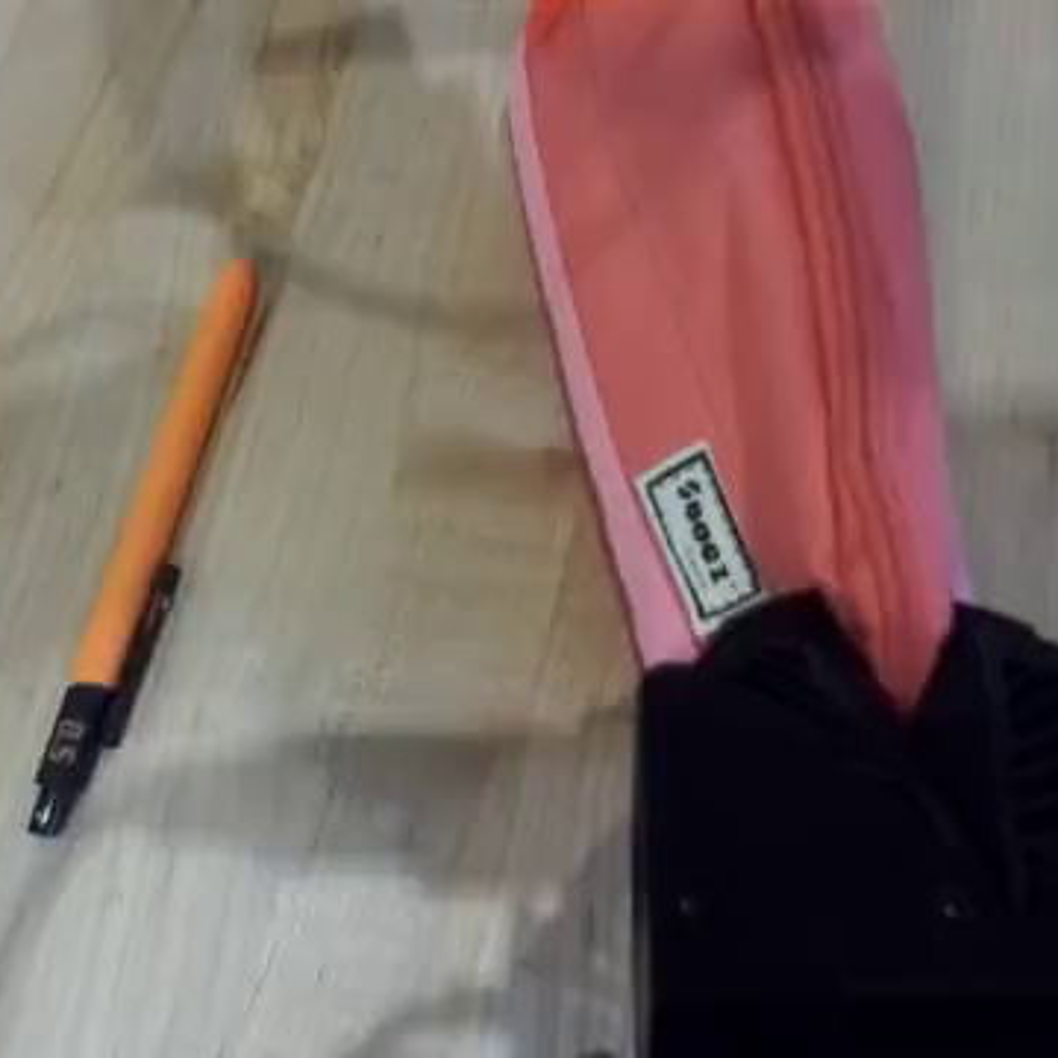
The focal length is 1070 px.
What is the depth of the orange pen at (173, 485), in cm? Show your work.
Actual size ≈ 14.4 cm
Endpoints: (53, 833), (251, 261)
Size in pixels = √((251 − 53)² + (833 − 261)²) = 605 px
Distance from the camera = focal length × actual size / size in pixels = 1070 × 14.4 / 605 = 25.5 cm
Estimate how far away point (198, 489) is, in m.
0.262
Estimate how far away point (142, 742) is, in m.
0.244
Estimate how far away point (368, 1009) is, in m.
0.231
